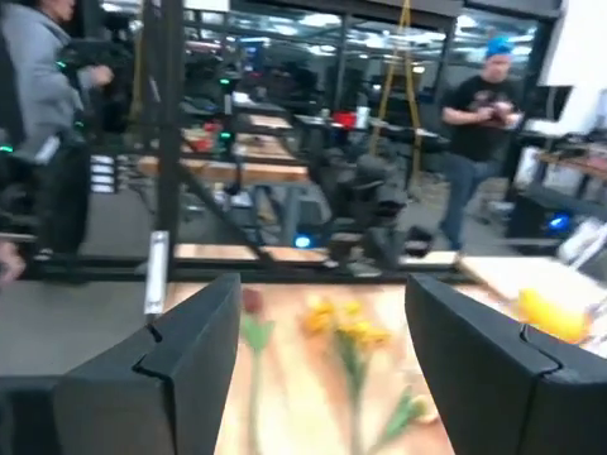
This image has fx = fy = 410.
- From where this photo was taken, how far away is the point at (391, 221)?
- 70 cm.
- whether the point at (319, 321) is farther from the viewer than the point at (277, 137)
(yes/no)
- No.
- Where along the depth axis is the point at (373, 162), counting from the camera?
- 72 cm.
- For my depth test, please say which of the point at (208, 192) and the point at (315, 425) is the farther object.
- The point at (208, 192).
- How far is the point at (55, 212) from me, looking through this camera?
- 76 cm.
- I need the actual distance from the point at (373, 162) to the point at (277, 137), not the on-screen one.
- 172 cm.
